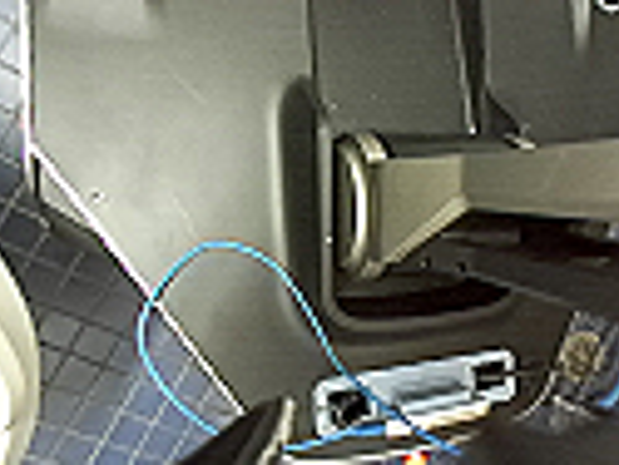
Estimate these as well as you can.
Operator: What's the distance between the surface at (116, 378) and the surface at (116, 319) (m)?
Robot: 0.092 m
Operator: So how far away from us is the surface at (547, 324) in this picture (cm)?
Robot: 46.9 cm
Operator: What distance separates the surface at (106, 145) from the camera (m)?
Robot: 0.372 m
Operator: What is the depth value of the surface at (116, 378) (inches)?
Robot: 27.1 in
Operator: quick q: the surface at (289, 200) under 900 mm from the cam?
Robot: yes
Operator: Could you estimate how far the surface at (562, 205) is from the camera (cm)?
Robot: 17.5 cm
